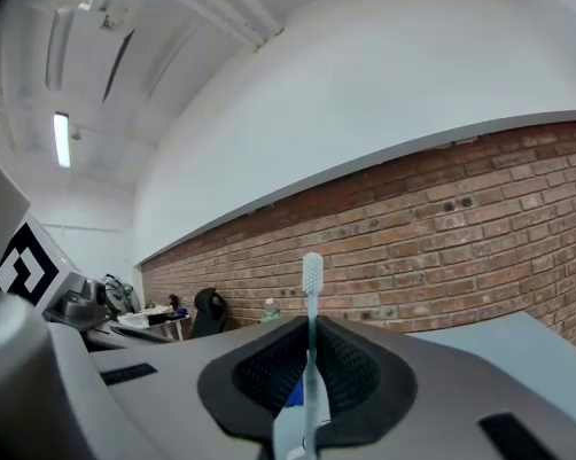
How far away from the viewer does the point at [212, 138] sit? -> 122.2 centimetres.
Please tell me the depth of the pale toothbrush at pixel [311, 359] as seen from the camera. -> 10.0 centimetres.
Estimate the distance between the camera and the point at [326, 123]. -> 65.1 centimetres.
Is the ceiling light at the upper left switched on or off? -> The ceiling light is switched on.
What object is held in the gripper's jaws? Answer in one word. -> Toothbrush
How much farther into the scene does the point at [201, 160] lie than the point at [241, 283]? -> 19.2 centimetres.
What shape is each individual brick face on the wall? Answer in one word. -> Rectangular
